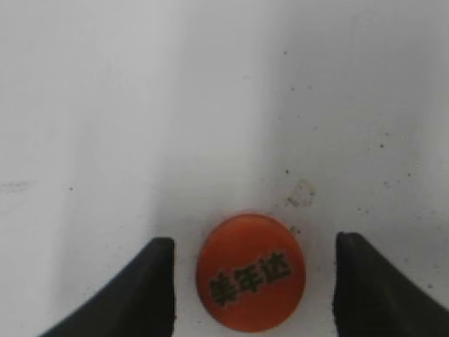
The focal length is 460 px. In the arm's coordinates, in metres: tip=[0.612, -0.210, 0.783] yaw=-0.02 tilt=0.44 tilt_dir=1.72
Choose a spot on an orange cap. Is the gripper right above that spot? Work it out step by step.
Orange cap: pixel (251, 274)
Where the gripper would land: (256, 272)
Offset right in the picture: about -0.001 m
Offset up in the picture: about 0.001 m
Picture right, in the arm's axes = (cos(yaw), sin(yaw)) = (cos(-0.02), sin(-0.02)) = (1.000, -0.020)
Picture up, in the arm's axes = (-sin(yaw), cos(yaw)) = (0.020, 1.000)
Move = offset right * picture right + offset up * picture up = -0.001 * (1.000, -0.020) + 0.001 * (0.020, 1.000) = (-0.001, 0.001) m
Goal = tip + move = (0.612, -0.210) + (-0.001, 0.001) = (0.611, -0.209) m
Length of the move = sqrt((-0.001)^2 + 0.001^2) = 0.001 m
Lined up (within 0.02 m)? 0.001 < 0.02, so yes
